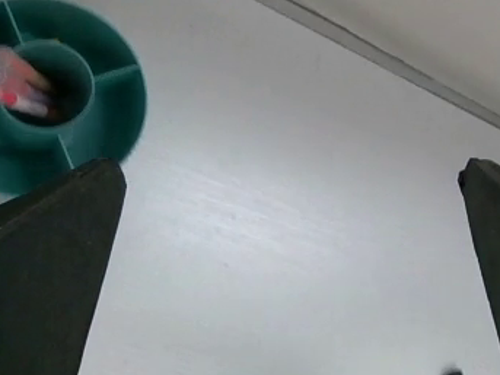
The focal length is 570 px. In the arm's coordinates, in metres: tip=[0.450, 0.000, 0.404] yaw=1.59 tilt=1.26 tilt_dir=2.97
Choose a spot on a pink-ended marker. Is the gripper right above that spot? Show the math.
Pink-ended marker: at (5, 56)
Spot straight below the gripper: (66, 256)
Gap right in the image ≈ -0.070 m
Gap up in the image ≈ 0.112 m
Image right, in the arm's axes = (cos(yaw), sin(yaw)) = (cos(1.59), sin(1.59)) = (-0.019, 1.000)
Image up, in the arm's axes = (-sin(yaw), cos(yaw)) = (-1.000, -0.019)
Move = gap right × image right + gap up × image up = -0.070 × (-0.019, 1.000) + 0.112 × (-1.000, -0.019) = (-0.111, -0.072) m
New position = tip + move = (0.450, 0.000) + (-0.111, -0.072) = (0.339, -0.072) m
Length of the move = √((-0.111)² + (-0.072)²) = 0.132 m
Lined up (within 0.02 m)? 0.132 ≥ 0.02, so no
